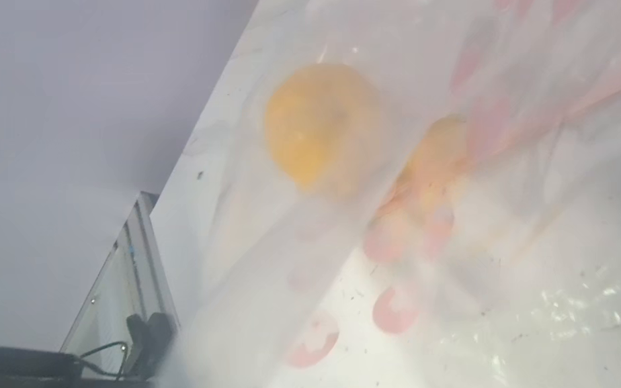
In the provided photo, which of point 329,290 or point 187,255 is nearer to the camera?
point 329,290

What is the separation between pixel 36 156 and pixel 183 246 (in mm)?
223

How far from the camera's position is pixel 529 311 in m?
0.169

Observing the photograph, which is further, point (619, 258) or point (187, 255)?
point (187, 255)

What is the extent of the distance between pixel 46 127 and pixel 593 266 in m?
0.582

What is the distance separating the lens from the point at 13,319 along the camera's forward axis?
67.0 centimetres

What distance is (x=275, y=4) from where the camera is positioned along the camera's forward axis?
0.487 meters

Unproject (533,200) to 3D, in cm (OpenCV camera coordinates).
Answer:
(9.8, 0.2, 18.4)

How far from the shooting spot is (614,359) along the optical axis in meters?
0.138

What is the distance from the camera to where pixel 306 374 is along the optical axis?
10.72 inches

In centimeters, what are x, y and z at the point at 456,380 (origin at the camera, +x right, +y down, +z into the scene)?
(6.5, 7.8, 18.8)

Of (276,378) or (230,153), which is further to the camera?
(230,153)

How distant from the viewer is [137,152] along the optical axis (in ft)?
2.052

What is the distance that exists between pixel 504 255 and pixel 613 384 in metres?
0.067

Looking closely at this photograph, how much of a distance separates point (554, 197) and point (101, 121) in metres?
0.540

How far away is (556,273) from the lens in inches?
6.51

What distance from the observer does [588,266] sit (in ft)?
0.510
